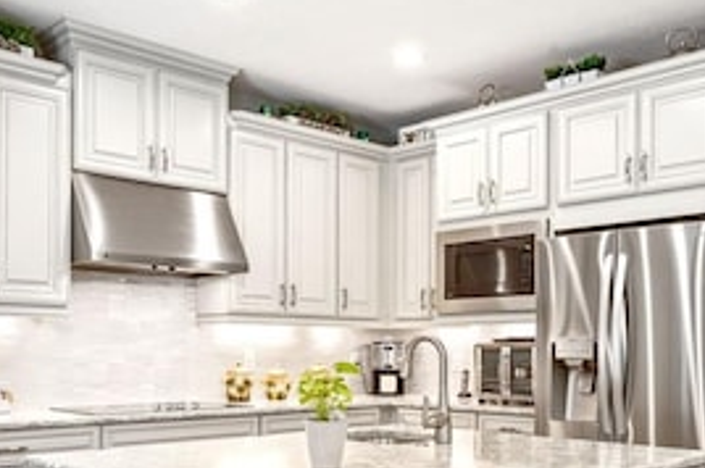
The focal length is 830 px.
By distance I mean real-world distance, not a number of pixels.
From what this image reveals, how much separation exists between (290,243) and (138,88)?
1.29 metres

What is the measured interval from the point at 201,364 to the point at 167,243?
0.93 m

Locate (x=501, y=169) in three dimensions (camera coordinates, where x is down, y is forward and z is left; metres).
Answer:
(-0.35, 4.76, -0.84)

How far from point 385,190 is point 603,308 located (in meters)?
2.14

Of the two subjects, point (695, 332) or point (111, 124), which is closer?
point (695, 332)

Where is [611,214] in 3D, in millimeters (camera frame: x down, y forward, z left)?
(-86, 4270, -1316)

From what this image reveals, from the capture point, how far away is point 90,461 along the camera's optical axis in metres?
2.25

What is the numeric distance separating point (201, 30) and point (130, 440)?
207 centimetres

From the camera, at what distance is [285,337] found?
213 inches

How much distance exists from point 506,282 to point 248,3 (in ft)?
6.66

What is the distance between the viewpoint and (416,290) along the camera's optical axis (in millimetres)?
5485

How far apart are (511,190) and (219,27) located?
1785 millimetres

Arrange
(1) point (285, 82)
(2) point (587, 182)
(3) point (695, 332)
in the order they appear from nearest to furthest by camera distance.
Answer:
(3) point (695, 332) → (2) point (587, 182) → (1) point (285, 82)

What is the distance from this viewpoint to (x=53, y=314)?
4.16m

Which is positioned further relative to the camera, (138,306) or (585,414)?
(138,306)

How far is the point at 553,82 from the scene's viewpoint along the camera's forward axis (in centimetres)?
457

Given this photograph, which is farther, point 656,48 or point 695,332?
point 656,48

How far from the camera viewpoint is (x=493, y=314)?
4.82 metres

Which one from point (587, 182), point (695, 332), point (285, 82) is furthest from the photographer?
point (285, 82)

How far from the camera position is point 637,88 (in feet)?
13.7

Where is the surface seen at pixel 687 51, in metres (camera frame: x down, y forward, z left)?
(-0.90, 4.35, -1.69)

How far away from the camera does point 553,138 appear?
4.53m

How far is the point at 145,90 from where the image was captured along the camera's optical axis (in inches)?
178
